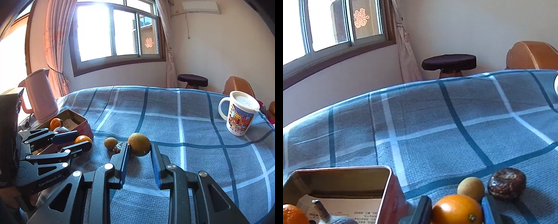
**please estimate depth for the small yellowish fruit @ column 470, row 187
Roughly is fine. Tell me briefly.**
Somewhere near 0.16 meters.

**Estimate depth: the open tin @ column 389, row 189. Roughly is fine. Tell me briefly.**
It's about 0.14 meters away.

**In this image, which is closer: the dark wrinkled fruit @ column 506, row 183 or point column 544, row 49? Tell me briefly.**
The dark wrinkled fruit @ column 506, row 183 is in front.

**What's the length of the vector from point column 461, row 26 to the small yellowish fruit @ column 470, row 187? Roughly is fine. Tell me briefly.**
My estimate is 2.37 meters.

**How far from the camera would you say point column 551, row 223 is? Roughly is fine. Tell me briefly.**
Its depth is about 0.11 meters.

**Which is the more distant of point column 408, row 208 and point column 547, row 64? Tell me briefly.**
I think point column 547, row 64.

